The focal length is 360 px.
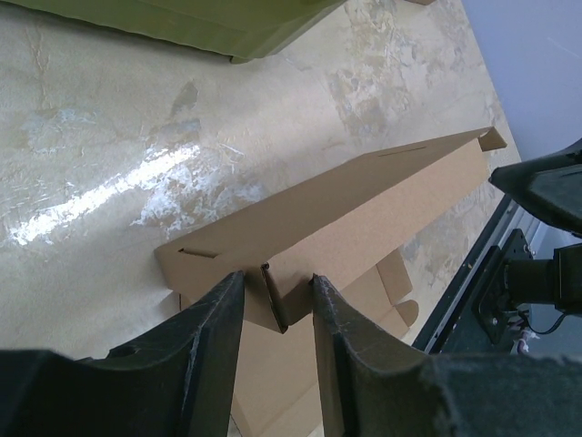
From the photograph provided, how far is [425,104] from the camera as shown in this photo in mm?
470

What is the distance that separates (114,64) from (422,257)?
36.5 centimetres

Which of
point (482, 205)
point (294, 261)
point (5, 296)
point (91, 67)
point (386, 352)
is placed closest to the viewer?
point (386, 352)

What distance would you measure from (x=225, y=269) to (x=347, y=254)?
0.058 metres

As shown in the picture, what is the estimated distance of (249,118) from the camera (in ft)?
0.984

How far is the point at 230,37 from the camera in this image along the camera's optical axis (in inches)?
9.48

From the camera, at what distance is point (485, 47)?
0.618 metres

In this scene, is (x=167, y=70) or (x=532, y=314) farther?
(x=532, y=314)

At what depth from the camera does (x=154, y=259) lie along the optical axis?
24.1 centimetres

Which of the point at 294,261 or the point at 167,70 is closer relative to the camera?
the point at 294,261

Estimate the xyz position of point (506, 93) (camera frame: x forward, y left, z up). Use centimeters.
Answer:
(63.6, -37.9, 23.2)

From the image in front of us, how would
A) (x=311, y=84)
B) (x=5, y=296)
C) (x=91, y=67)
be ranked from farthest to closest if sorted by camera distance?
(x=311, y=84) → (x=91, y=67) → (x=5, y=296)

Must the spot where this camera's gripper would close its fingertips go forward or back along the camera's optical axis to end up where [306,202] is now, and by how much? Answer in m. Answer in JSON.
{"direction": "forward", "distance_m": 0.075}

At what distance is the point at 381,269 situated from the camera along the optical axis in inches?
14.81

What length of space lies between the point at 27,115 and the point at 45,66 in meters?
0.034

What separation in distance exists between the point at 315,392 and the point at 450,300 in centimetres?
24.0

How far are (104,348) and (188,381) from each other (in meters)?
0.185

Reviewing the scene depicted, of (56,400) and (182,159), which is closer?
(56,400)

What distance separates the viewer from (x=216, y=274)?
0.572 feet

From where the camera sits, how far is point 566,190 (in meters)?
0.239

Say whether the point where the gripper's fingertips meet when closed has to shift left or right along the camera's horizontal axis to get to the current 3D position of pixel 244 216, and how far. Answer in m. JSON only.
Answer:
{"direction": "left", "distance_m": 0.029}

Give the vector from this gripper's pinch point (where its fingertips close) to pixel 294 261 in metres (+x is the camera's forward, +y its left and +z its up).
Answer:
(0.000, -0.007, 0.008)

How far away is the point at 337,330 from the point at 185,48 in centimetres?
26.3

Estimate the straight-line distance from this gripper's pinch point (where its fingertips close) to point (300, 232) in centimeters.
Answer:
2.6

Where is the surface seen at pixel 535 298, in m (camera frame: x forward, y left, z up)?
(0.481, -0.327, -0.105)

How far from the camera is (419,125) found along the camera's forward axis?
1.492 ft

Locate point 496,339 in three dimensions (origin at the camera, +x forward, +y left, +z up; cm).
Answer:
(48.9, -27.7, -16.4)
